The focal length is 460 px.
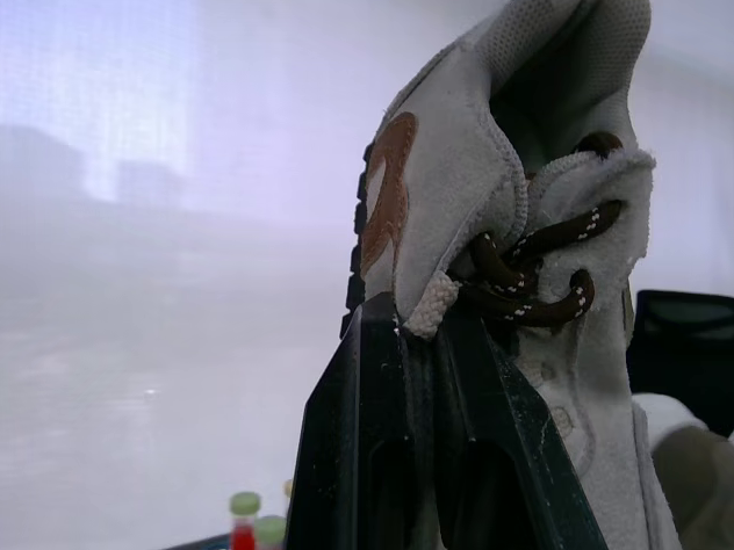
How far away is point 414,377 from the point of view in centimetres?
7.6

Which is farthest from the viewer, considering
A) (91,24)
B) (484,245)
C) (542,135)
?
(91,24)

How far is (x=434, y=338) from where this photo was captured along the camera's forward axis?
7.7 cm

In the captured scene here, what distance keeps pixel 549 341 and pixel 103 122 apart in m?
0.568

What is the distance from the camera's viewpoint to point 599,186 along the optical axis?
81 mm

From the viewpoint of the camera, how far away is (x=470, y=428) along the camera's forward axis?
0.061 m

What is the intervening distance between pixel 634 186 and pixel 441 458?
2.31 inches

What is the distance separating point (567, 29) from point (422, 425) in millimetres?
82

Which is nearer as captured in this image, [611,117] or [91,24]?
[611,117]

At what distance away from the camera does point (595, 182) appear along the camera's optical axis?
0.081 m

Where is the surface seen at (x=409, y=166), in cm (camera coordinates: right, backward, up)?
(0.9, -9.1, 2.2)

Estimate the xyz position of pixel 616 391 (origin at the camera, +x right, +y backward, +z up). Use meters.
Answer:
(0.051, -0.093, -0.024)

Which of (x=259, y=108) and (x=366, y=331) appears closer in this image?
(x=366, y=331)

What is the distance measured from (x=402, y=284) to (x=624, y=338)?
0.153 ft

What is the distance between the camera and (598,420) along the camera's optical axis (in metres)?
0.092

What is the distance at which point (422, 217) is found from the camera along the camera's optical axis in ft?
0.271

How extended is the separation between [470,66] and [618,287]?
5.0cm

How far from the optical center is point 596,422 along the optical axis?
0.092 metres

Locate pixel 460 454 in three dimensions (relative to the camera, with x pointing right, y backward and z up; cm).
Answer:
(1.3, -6.3, -2.5)

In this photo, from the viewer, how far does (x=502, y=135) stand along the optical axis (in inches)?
3.16

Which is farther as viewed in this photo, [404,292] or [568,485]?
[404,292]

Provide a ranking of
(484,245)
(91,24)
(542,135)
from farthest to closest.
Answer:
1. (91,24)
2. (542,135)
3. (484,245)

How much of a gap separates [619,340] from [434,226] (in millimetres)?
44
